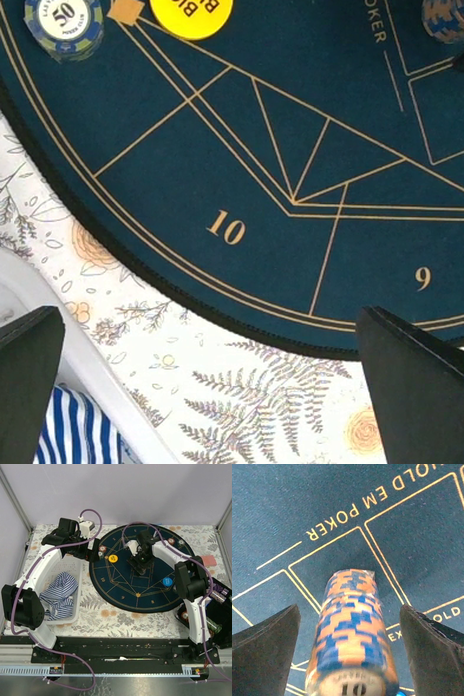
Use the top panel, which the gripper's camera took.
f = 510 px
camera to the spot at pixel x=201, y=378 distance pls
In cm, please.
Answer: 33.9 cm
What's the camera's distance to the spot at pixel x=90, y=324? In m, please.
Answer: 0.320 m
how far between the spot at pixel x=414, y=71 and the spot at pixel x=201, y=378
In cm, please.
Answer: 25.1 cm
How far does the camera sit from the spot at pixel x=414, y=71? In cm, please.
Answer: 34.6 cm
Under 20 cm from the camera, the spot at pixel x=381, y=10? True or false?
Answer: false
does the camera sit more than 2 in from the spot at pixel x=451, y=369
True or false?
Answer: true
